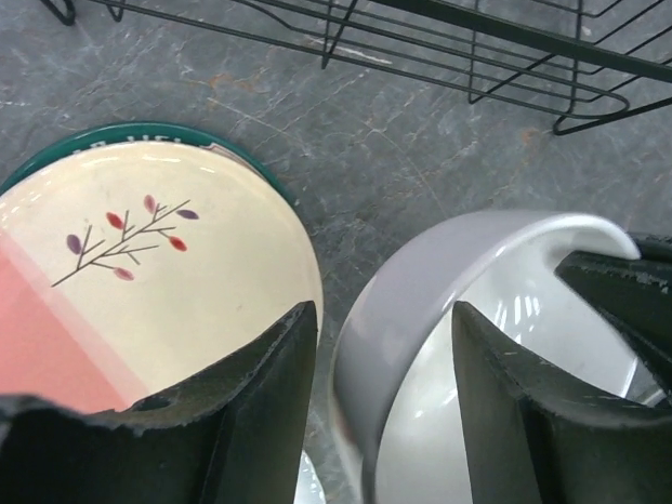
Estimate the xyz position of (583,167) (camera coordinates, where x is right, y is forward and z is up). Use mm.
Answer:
(227, 405, 78)

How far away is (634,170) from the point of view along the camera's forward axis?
41.5cm

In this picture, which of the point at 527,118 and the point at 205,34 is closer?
the point at 205,34

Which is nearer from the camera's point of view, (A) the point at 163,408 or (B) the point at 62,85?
(A) the point at 163,408

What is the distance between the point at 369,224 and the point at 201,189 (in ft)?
0.409

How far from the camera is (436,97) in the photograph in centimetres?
38.1

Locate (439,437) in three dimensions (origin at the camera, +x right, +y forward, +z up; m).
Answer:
(0.037, 0.162, -0.066)

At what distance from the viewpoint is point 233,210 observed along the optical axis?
32.3cm

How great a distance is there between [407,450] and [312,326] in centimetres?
5.9

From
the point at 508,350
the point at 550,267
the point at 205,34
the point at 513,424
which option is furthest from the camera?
the point at 205,34

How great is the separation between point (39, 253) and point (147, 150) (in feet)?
0.288

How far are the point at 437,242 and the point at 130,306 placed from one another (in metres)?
0.236

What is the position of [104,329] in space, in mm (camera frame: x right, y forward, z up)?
(-138, 297, -47)

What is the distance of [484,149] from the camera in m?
0.387

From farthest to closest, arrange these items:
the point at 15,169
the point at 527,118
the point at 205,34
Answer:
the point at 527,118, the point at 205,34, the point at 15,169

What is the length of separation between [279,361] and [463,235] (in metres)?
0.058

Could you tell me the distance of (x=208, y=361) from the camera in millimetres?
303

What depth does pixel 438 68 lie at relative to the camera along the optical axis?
0.383 metres

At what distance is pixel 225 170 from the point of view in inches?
12.70

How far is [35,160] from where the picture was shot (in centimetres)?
30.4

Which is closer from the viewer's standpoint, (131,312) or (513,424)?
(513,424)

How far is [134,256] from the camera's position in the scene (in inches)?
12.13

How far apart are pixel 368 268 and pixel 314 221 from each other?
0.055 meters
